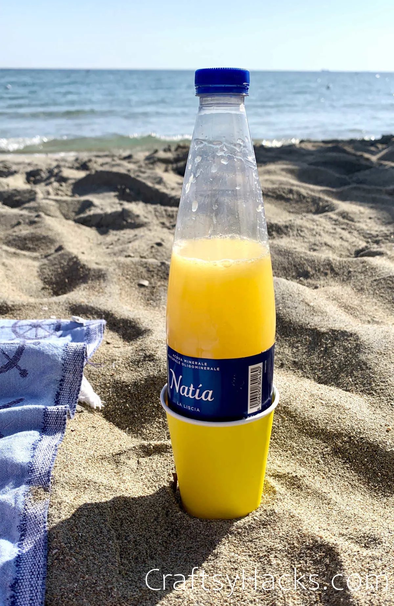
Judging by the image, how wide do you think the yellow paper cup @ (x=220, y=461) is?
0.072 m
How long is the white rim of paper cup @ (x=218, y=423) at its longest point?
0.078 m
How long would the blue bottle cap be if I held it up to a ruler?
0.038 m
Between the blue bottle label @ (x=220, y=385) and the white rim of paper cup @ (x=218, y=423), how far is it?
0.028 m
